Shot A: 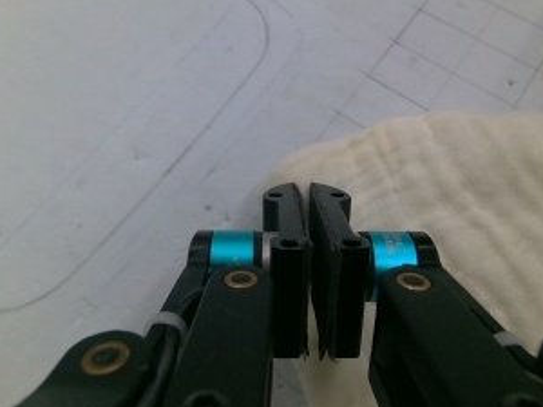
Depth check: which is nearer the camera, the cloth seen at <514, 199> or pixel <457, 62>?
cloth seen at <514, 199>
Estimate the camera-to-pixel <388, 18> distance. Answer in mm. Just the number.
154
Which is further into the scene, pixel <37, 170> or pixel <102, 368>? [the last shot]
pixel <37, 170>
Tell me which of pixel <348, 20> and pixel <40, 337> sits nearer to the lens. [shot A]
pixel <40, 337>
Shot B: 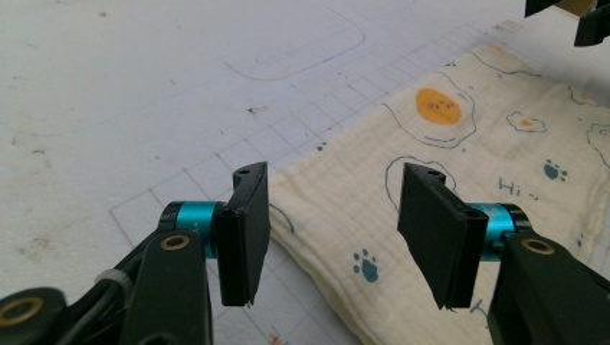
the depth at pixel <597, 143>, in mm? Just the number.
250
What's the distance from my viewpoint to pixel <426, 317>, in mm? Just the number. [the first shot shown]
61
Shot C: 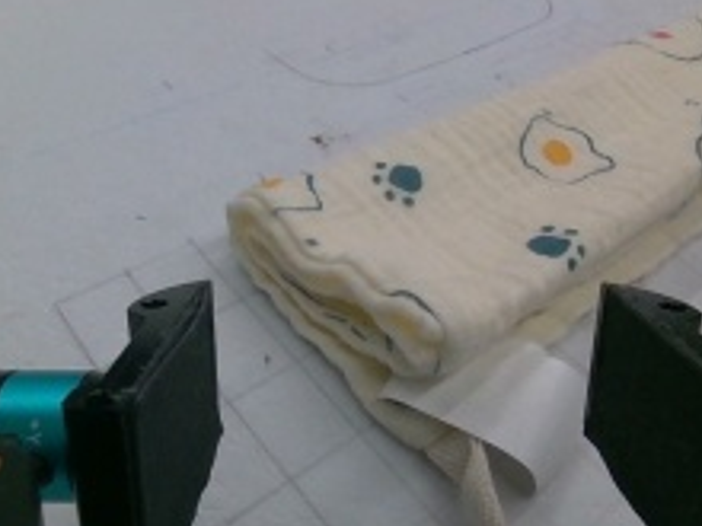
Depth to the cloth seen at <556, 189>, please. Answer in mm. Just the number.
194
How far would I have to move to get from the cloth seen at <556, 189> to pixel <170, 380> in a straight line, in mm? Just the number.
145
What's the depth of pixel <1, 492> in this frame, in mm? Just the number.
59
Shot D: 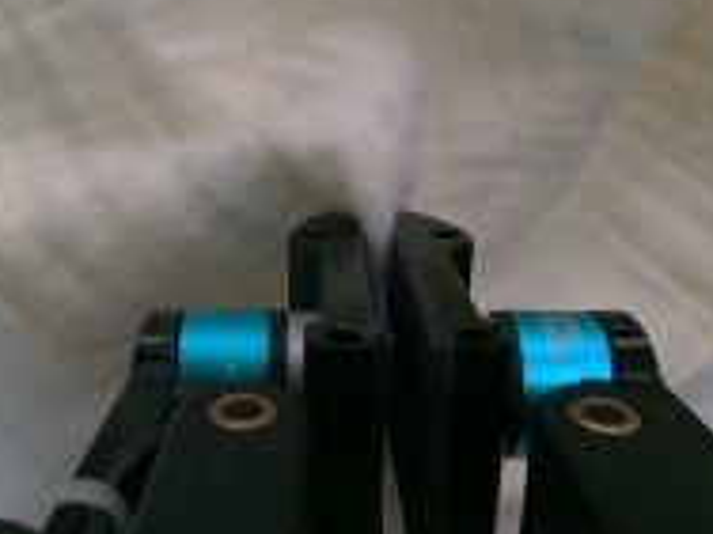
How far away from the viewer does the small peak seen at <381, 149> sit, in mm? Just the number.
112
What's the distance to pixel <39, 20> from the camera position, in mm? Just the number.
124
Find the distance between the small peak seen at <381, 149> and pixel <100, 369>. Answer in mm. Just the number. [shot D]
54
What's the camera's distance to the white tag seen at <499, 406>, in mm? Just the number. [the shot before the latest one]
151
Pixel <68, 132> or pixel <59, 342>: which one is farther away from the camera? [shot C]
pixel <68, 132>
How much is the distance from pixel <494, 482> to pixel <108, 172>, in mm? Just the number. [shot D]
69
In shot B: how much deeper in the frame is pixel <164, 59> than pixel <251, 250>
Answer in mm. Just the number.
146
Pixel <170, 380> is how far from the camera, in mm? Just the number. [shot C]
76
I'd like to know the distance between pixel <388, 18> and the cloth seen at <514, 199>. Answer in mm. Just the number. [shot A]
83
